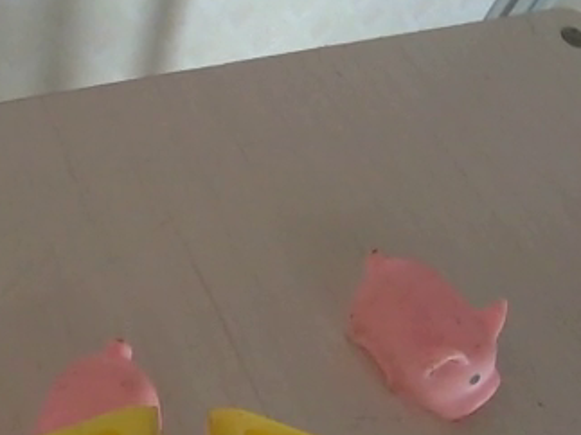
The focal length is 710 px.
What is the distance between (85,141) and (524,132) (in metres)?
0.171

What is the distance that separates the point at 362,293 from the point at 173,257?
0.186ft

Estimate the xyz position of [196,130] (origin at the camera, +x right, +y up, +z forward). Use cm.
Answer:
(-3.3, 3.0, 24.4)

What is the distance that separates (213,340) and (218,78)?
4.23 inches

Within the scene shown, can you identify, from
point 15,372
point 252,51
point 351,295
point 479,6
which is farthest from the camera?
point 479,6

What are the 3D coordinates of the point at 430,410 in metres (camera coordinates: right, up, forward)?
(0.038, -0.053, 0.202)

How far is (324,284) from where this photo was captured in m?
0.223

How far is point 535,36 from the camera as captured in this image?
33.4cm

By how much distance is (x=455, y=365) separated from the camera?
0.189m

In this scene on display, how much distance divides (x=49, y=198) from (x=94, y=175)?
0.056 feet

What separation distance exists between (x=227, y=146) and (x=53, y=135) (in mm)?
59

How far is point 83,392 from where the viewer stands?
0.155m

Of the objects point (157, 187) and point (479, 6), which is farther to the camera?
point (479, 6)

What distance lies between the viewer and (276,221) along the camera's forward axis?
0.759 ft

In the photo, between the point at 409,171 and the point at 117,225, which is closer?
the point at 117,225

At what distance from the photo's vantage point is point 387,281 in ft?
0.661

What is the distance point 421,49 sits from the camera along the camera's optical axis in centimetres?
30.6

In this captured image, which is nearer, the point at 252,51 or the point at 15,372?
the point at 15,372

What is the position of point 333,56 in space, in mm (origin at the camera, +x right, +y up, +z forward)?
(16, 64, 288)

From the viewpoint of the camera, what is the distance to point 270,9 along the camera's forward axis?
23.93 inches

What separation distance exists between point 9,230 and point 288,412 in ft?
0.316

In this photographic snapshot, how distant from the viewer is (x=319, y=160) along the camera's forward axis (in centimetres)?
25.2

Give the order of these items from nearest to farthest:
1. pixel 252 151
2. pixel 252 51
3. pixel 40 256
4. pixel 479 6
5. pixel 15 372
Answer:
pixel 15 372
pixel 40 256
pixel 252 151
pixel 252 51
pixel 479 6
